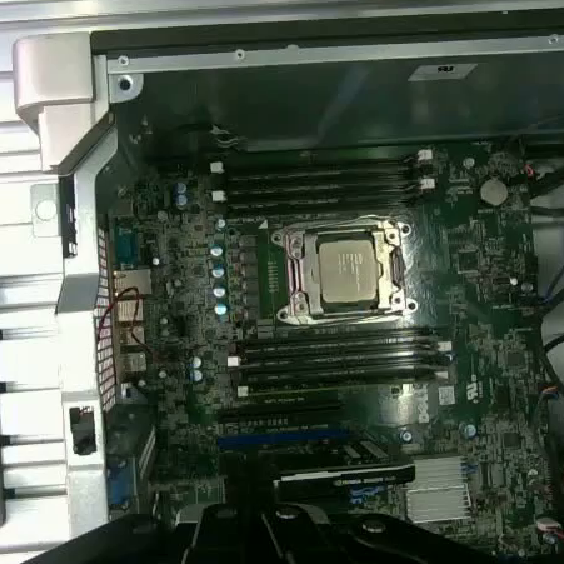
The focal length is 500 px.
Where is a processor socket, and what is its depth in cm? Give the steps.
Location: (344, 264)
Edges: (288, 274), (402, 267)
Size in the image = sqrt((402 - 288)**2 + (274 - 267)**2) = 114 px
Physical size ~ 8.3 cm
Depth = focal length * physical size / size in the image = 500 * 8.3 / 114 = 36.4 cm
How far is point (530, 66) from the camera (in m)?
0.23
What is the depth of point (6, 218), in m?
0.38
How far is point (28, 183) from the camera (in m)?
0.38
